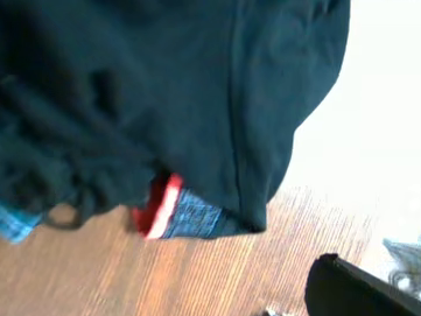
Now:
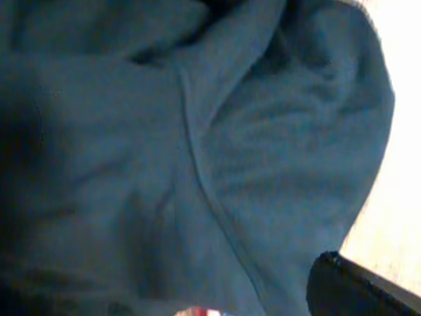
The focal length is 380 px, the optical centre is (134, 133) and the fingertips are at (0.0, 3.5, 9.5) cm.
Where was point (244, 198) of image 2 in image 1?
[257, 77]
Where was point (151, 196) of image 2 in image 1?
[188, 46]
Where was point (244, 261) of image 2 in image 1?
[236, 140]
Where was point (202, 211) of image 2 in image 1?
[220, 79]
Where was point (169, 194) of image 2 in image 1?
[203, 51]
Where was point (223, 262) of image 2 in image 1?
[218, 137]
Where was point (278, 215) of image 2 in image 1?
[275, 103]
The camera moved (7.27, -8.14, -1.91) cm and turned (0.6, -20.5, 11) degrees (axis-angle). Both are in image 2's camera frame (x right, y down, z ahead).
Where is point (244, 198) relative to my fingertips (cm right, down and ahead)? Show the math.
In image 1: (257, 77)
Lens distortion: small
Without the rotation = (257, 77) rotated by (-0.6, 20.5, -11) degrees = (417, 28)
Parallax in x = 417 - 244 = 173 px
Pixels from centre = 417 - 134 = 283 px
Depth = (focal length · move right - pixels from centre · move ahead) / parallax = (380 · 7.27 - 283 · (-1.91)) / 173 = (2762.6 - (-540.53)) / 173 = 3303.13 / 173 = 19.1 cm
Right of the camera = (x - centre x) · depth / focal length = (244 - 134) · 19.1 / 380 = 5.5 cm
Down from the camera = (y - centre y) · depth / focal length = (198 - 133) · 19.1 / 380 = 3.3 cm
Offset = (right, down, depth) - fingertips = (5.5, 3.3, 19.1) - (0.0, 3.5, 9.5) = (5.5, -0.2, 9.6) cm
Between the fingers? no
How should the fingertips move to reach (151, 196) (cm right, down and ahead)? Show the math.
In image 1: (188, 46)
Lens distortion: small
Without the rotation = (188, 46) rotated by (-0.6, 20.5, -11) degrees = (319, 16)
Parallax in y = 16 - 196 = -180 px
Pixels from centre = 16 - 133 = -117 px
Depth = (focal length · move down - pixels from centre · move ahead) / parallax = (380 · (-8.14) - (-117) · (-1.91)) / (-180) = (-3093.2 - 223.47) / (-180) = -3316.67 / (-180) = 18.4 cm
Right of the camera = (x - centre x) · depth / focal length = (151 - 134) · 18.4 / 380 = 0.8 cm
Down from the camera = (y - centre y) · depth / focal length = (196 - 133) · 18.4 / 380 = 3.1 cm
Offset = (right, down, depth) - fingertips = (0.8, 3.1, 18.4) - (0.0, 3.5, 9.5) = (0.8, -0.4, 8.9) cm
Between the fingers? no
